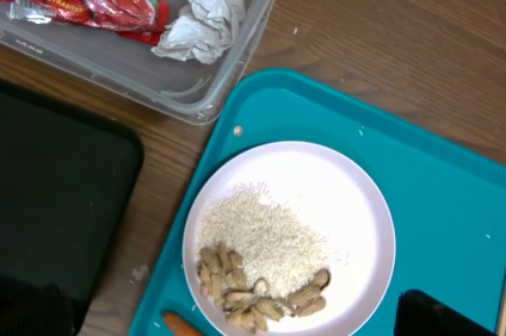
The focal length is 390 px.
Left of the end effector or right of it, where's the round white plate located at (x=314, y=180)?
That's right.
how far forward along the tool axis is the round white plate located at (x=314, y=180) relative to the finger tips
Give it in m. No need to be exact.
0.24 m or so.
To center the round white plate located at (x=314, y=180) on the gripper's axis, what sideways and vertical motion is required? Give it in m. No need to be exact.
Shift 0.07 m to the right and 0.09 m down.
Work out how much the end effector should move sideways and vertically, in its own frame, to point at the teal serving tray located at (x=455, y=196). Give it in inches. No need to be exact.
Aligning the claw with the teal serving tray located at (x=455, y=196) in gripper coordinates takes 8 in to the right and 4 in down.
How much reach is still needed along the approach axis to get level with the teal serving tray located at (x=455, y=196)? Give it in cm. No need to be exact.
Approximately 25 cm.
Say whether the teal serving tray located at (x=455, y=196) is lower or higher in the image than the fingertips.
In the image, the teal serving tray located at (x=455, y=196) appears higher than the fingertips.
